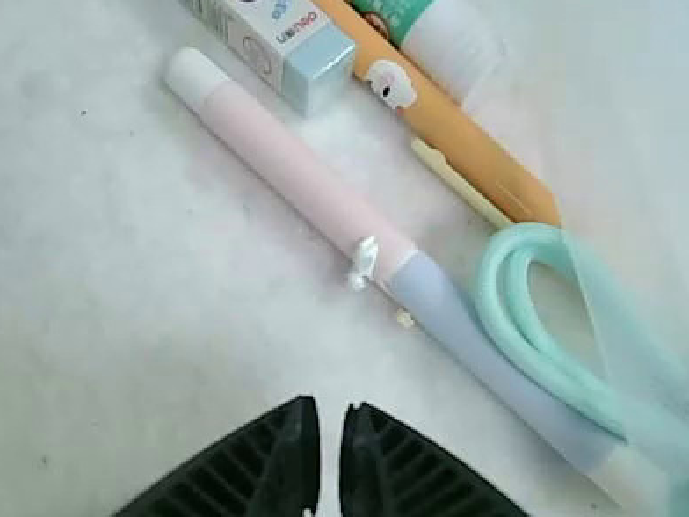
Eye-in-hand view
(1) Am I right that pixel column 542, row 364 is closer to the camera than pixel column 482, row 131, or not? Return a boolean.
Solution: True
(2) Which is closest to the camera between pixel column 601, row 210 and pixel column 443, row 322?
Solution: Pixel column 443, row 322.
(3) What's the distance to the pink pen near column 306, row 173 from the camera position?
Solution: 17.8 cm.
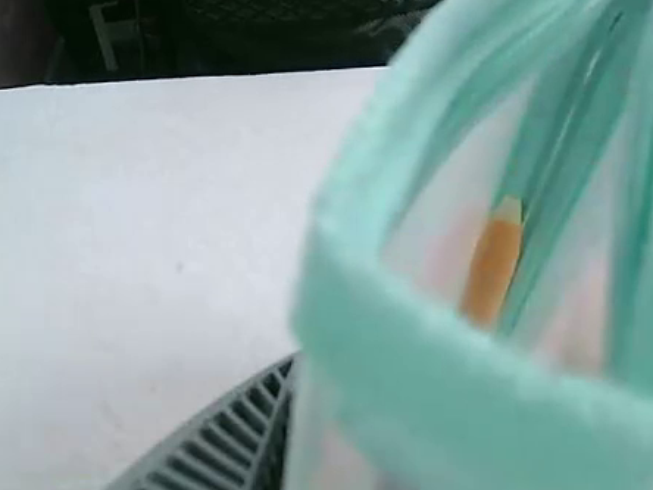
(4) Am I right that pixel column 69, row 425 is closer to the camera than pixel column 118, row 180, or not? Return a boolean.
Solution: True
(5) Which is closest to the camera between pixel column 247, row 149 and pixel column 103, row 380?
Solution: Pixel column 103, row 380.
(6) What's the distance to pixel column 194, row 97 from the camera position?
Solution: 45.7 cm.
